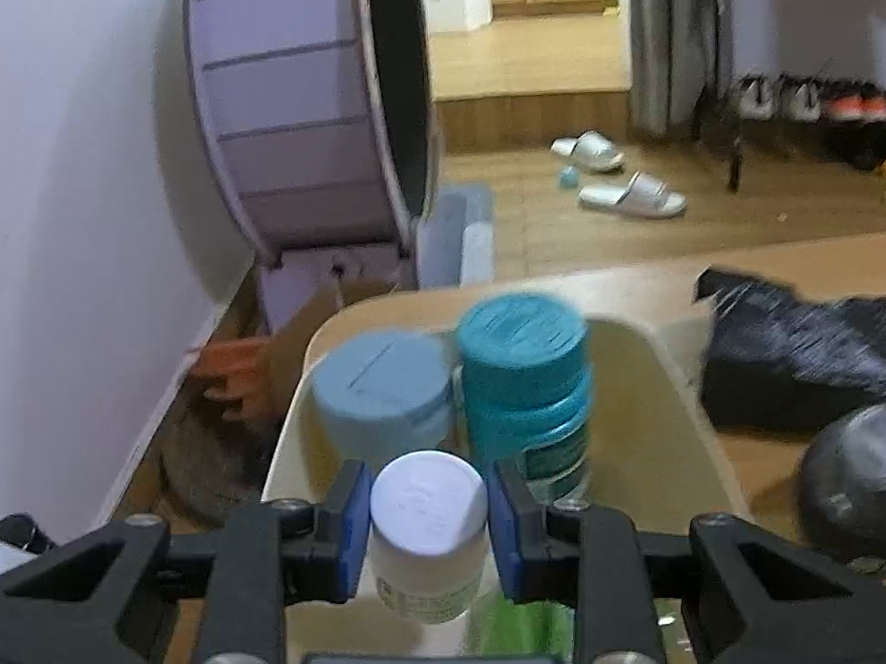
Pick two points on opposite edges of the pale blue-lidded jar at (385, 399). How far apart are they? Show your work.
Physical size ≈ 4.6 cm
Endpoints: (315, 413), (451, 386)
Size in the image = √((451 - 315)² + (413 - 386)²) = 139 px
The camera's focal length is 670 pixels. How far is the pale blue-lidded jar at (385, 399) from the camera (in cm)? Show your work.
Depth = focal length · physical size / size in the image = 670 · 4.6 / 139 = 22.2 cm
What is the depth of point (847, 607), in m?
0.063
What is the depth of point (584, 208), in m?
1.635
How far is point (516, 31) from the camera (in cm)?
279.8
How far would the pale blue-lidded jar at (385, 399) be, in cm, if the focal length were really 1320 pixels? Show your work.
Depth = focal length · physical size / size in the image = 1320 · 4.6 / 139 = 43.7 cm
